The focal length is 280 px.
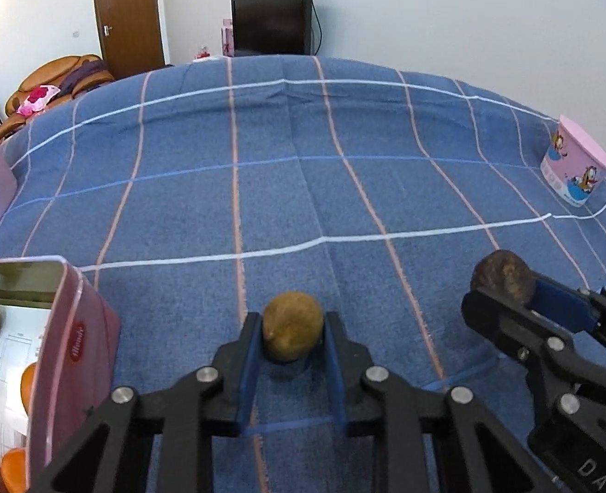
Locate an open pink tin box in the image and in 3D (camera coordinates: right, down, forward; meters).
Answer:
[70, 336], at (-0.090, 0.035, 0.077)

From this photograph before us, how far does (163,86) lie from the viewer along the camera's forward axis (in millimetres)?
219

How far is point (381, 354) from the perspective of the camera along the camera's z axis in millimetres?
120

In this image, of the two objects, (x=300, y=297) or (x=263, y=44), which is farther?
(x=263, y=44)

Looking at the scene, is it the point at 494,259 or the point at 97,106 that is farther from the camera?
the point at 97,106

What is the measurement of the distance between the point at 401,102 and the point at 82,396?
1.085 feet

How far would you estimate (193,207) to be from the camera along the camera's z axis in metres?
0.178

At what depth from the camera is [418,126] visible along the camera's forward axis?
0.836 ft

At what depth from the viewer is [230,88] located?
8.91 inches

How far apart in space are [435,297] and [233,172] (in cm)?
16.4

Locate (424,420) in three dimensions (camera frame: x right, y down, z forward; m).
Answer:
(0.035, 0.049, 0.063)

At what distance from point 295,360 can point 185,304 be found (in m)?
0.062

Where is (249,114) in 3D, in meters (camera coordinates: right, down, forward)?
(-0.047, -0.119, 0.230)

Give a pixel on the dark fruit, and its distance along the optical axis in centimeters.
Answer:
[503,278], 10.1 centimeters

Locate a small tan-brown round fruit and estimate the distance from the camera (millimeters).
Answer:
(292, 325), 105 millimeters

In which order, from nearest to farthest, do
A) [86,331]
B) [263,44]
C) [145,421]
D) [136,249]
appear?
[145,421], [86,331], [136,249], [263,44]

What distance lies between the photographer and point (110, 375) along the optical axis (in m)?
0.100

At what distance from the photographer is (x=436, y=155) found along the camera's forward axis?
246 millimetres

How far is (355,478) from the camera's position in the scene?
0.083 meters

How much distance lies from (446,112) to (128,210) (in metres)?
0.319
